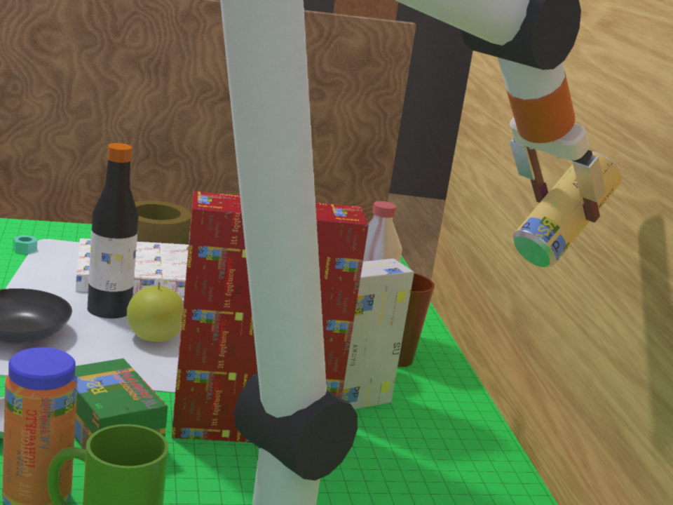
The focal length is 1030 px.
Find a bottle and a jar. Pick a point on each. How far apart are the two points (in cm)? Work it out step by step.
Bottle: at (113, 240), depth ~ 134.1 cm
Jar: at (38, 424), depth ~ 92.9 cm
Difference in the image plane ~ 17.2 cm
Depth difference = 134.1 - 92.9 = 41.2 cm
Straight-line distance = sqrt(difference in the image plane**2 + depth difference**2) = sqrt(17.2**2 + 41.2**2) = 44.6 cm
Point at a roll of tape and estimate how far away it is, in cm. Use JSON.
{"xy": [166, 228], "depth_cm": 161.5}
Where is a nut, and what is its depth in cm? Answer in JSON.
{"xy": [24, 244], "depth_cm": 154.2}
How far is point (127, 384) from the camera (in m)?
1.107
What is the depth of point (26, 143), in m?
1.769
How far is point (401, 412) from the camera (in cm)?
125.3
